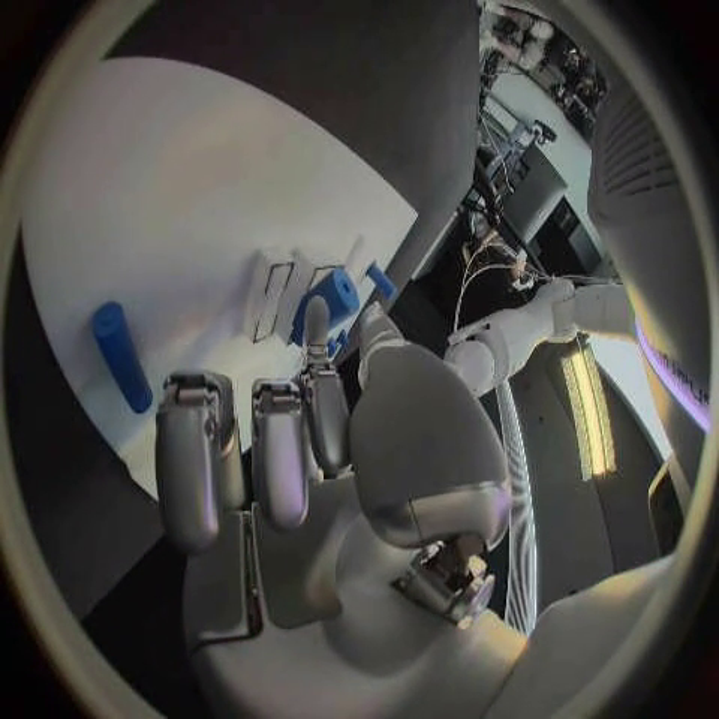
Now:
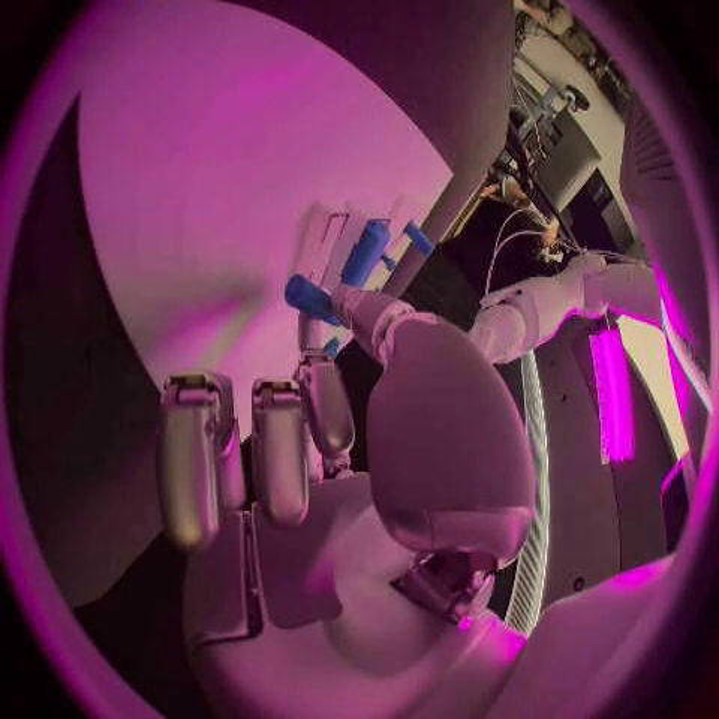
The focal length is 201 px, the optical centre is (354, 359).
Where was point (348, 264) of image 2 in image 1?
[299, 313]
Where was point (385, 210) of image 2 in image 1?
[341, 255]
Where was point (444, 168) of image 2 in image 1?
[408, 210]
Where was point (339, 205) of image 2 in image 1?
[283, 254]
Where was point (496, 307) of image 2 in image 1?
[465, 343]
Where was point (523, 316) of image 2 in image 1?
[492, 350]
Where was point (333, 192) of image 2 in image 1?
[278, 239]
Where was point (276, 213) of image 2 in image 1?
[214, 264]
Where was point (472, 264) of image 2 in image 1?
[443, 301]
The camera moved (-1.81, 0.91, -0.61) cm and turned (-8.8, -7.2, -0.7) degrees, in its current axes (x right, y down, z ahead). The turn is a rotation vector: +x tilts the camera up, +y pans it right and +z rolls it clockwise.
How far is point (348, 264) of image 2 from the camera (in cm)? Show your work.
Same point in image 1: (299, 313)
Lens distortion: too large to triangulate
Depth ≈ 15.3 cm
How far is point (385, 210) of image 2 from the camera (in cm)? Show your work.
Same point in image 1: (341, 255)
Lens distortion: too large to triangulate
Depth ≈ 17.3 cm
